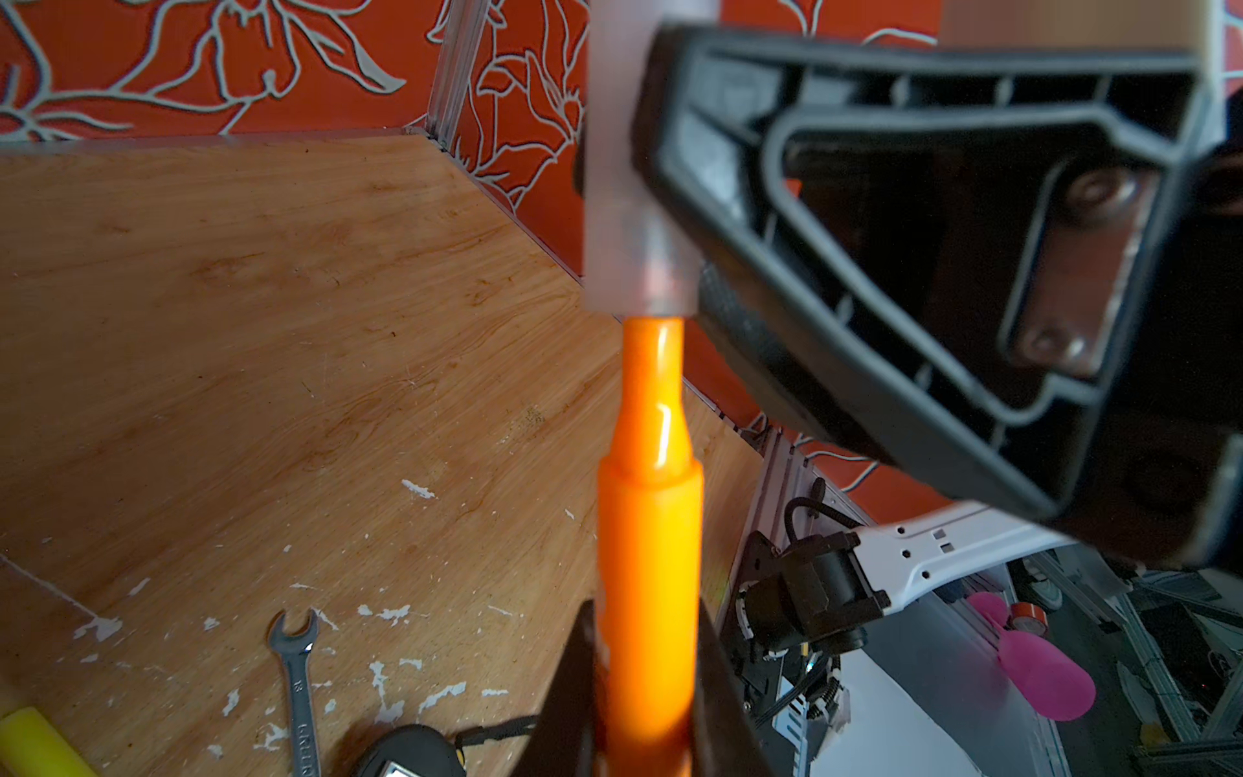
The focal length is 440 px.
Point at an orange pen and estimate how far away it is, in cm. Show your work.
Position in the image: (649, 467)
Opposite edges: (598, 546), (700, 548)
Apparent size = sqrt((700 - 598)**2 + (548 - 546)**2) = 102 px
Physical size ~ 1.4 cm
Distance = focal length * physical size / apparent size = 440 * 1.4 / 102 = 6.0 cm
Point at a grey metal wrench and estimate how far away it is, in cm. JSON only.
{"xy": [291, 645], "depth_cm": 27.1}
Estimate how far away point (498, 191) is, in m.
0.76
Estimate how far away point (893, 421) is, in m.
0.06
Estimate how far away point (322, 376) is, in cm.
38.1
